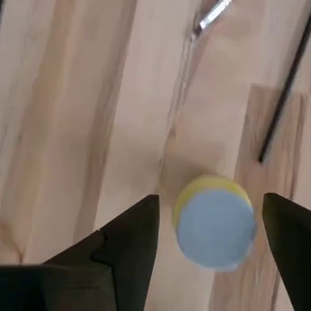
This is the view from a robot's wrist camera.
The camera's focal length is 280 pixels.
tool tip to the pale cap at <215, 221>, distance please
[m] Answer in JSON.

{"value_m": 0.02}

